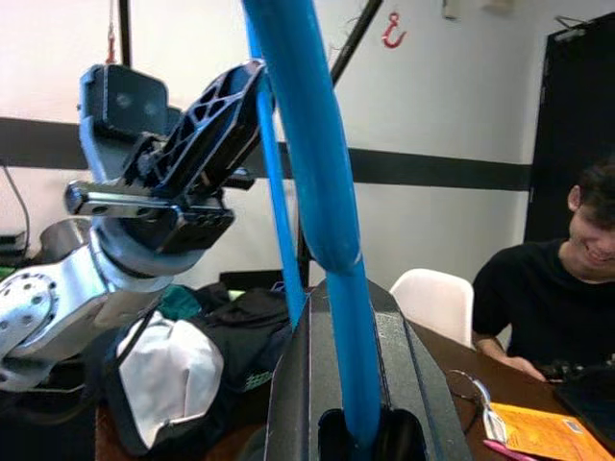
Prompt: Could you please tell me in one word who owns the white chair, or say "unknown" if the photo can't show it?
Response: Unknown

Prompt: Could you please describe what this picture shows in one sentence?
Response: A robotic arm and a bright blue tube-like object are in the foreground of an indoor workspace, with a smiling person in a black top sitting at a table on the right.

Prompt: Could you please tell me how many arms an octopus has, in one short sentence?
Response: An octopus has eight arms.

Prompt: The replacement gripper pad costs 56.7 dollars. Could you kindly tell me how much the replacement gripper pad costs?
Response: 56.7 dollars

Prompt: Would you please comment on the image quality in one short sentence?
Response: The image is a little soft and grainy, but the main things are easy to see.

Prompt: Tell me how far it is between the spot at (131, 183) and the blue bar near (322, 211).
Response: about 18 centimeters

